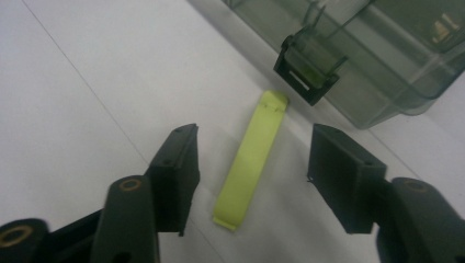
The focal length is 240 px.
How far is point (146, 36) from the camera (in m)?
0.132
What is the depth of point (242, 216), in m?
0.097
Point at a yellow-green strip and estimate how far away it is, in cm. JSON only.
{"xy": [236, 194], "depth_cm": 9.8}
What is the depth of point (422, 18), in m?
0.118
